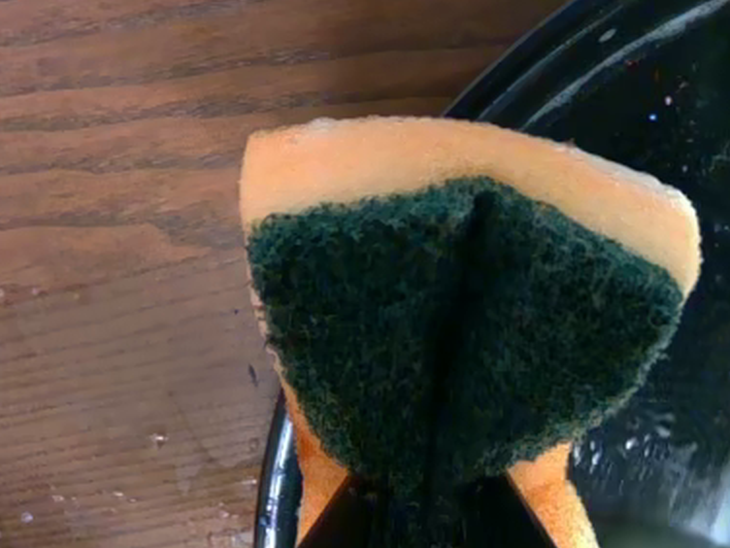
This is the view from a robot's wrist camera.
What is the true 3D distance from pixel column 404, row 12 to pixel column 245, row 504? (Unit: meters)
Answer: Around 0.140 meters.
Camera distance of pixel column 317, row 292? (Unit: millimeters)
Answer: I'd say 73 millimeters.
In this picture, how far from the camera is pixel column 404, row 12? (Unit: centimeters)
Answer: That's 15.5 centimeters.
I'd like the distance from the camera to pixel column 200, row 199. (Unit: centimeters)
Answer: 17.0 centimeters from the camera.
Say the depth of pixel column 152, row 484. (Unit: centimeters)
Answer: It's about 18.6 centimeters away.
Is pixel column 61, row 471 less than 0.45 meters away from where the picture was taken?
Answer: yes
